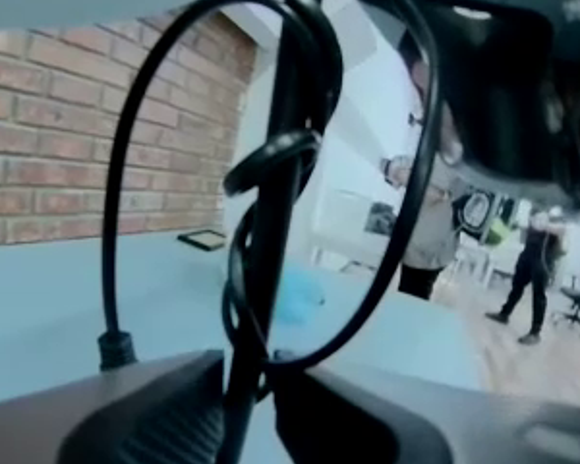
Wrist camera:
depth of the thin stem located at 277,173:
4 inches
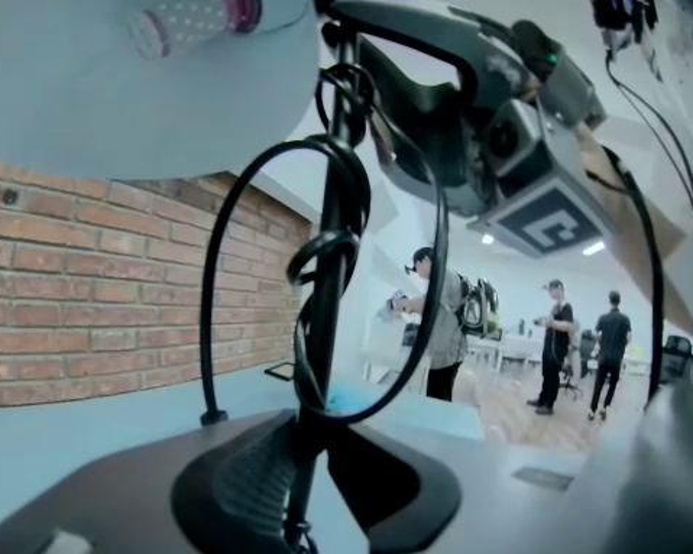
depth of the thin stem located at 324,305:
4 inches
